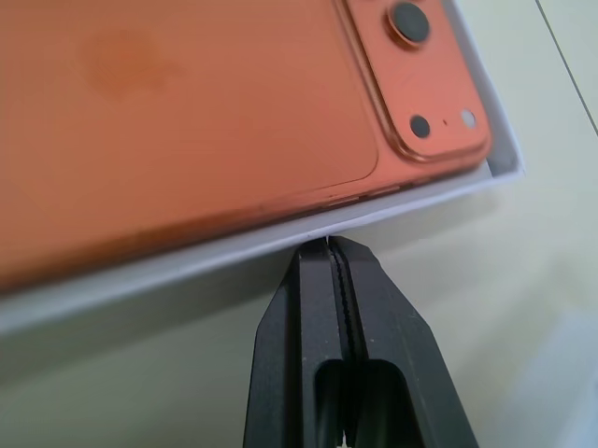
For the surface at (593, 125) versus the surface at (245, 217), the deeper object is the surface at (593, 125).
The range from the camera to the surface at (399, 147) is 9.7 cm.
Straight-line distance, the surface at (332, 170) to the surface at (593, 125): 17.6 cm.
From where the picture was taken, the surface at (82, 132) is about 7.1 cm away.
The segment joining the surface at (399, 147) and the surface at (82, 132) has a length of 7.4 cm.
The z-distance from the camera to the surface at (332, 170) is 8.8 cm.
The distance from the surface at (75, 293) to the surface at (245, 217) is 3.5 cm.
